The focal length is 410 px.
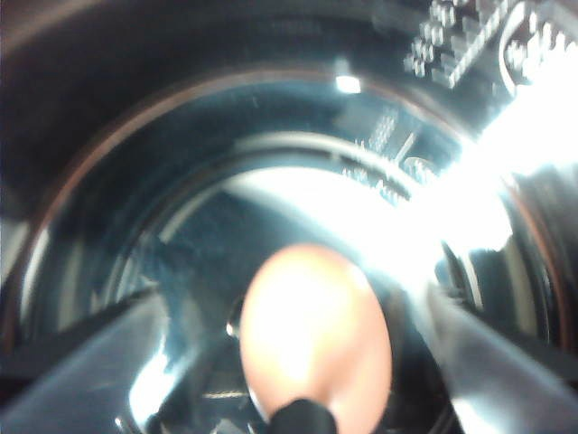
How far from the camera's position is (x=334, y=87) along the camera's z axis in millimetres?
146

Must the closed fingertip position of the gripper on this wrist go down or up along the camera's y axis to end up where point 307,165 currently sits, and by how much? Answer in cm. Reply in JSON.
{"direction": "up", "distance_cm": 4.7}

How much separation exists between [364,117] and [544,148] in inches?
2.36

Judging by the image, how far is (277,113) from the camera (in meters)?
0.157

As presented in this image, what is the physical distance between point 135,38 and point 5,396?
0.331ft

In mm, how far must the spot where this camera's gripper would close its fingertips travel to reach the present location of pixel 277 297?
38

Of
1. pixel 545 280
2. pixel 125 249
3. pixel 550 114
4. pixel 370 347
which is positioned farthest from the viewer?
pixel 125 249

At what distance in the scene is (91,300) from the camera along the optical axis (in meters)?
0.154

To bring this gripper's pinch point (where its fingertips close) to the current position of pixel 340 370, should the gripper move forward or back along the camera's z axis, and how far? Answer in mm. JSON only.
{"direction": "back", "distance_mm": 52}

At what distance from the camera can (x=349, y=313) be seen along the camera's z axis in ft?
0.309

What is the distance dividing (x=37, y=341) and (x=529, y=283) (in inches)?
5.76

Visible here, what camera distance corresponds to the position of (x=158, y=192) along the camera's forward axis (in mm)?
164

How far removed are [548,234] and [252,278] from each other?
10.7 cm

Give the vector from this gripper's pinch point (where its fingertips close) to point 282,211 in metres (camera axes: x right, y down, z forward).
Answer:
(-0.006, -0.028, 0.040)

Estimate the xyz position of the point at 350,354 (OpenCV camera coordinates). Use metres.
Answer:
(0.012, 0.030, 0.087)

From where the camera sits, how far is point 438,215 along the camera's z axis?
164 millimetres

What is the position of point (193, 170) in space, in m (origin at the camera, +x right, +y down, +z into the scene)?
(-0.042, -0.018, 0.167)

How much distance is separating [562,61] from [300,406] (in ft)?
0.334

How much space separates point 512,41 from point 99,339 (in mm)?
121

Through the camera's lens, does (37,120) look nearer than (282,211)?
Yes

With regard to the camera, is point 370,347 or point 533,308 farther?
point 533,308

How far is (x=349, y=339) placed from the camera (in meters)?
0.092

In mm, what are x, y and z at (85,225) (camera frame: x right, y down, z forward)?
(-77, 4, 149)

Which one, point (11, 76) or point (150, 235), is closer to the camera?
point (11, 76)

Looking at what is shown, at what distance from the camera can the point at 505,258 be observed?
14.9cm

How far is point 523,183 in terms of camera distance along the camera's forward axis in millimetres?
134

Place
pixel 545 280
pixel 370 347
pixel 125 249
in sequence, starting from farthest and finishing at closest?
1. pixel 125 249
2. pixel 545 280
3. pixel 370 347
